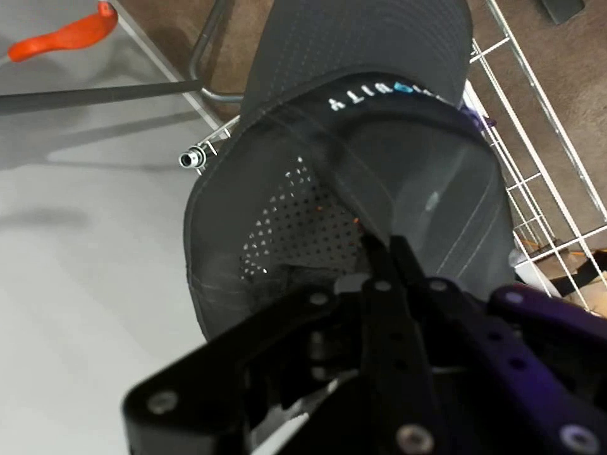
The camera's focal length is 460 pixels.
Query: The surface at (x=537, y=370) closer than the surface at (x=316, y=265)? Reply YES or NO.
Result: YES
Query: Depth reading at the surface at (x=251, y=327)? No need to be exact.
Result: 11 cm
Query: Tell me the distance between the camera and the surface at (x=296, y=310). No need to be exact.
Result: 12 cm
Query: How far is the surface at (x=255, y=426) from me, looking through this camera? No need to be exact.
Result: 10 cm
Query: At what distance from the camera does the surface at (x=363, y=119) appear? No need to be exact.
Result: 18 cm
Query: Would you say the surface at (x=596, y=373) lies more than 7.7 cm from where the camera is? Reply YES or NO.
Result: YES
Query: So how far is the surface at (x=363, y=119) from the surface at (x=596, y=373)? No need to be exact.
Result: 11 cm
